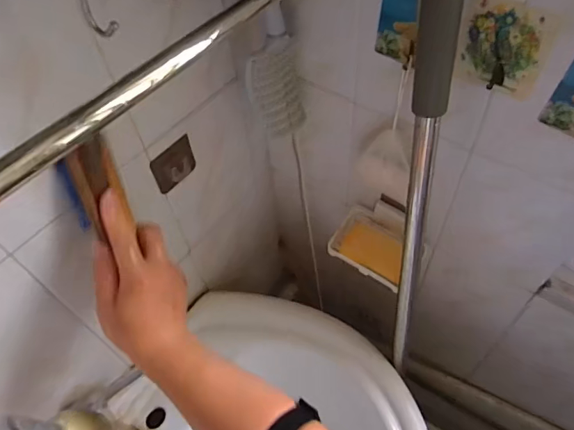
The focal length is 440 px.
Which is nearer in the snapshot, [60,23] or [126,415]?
[60,23]

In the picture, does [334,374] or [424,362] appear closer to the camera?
[334,374]

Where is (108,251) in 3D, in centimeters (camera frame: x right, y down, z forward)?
(-15.6, 3.2, 43.6)

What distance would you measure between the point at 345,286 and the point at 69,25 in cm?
73.3

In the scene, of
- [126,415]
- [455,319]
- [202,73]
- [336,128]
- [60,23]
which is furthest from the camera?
[455,319]

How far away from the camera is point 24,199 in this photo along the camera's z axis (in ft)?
1.345

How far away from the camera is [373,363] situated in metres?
0.677

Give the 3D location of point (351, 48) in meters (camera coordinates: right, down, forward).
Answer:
(0.073, -0.183, 0.472)

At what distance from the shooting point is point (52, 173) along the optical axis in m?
0.422

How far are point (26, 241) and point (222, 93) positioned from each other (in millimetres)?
254

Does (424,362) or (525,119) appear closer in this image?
(525,119)

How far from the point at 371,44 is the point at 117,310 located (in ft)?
1.171

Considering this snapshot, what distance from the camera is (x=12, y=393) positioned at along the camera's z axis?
514 mm

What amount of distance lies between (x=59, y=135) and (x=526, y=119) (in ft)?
1.254

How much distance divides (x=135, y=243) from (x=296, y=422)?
0.215m

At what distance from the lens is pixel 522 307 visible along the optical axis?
0.599 metres

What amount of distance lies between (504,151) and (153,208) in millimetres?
399

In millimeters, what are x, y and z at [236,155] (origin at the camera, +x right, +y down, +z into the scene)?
(-66, -87, 650)

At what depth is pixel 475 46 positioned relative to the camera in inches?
14.85

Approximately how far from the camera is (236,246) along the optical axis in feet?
2.542

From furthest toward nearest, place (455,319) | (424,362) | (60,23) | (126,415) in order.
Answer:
(424,362) > (455,319) > (126,415) > (60,23)

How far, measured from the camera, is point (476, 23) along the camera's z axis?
36.3 cm

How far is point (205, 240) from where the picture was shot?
68.5 centimetres
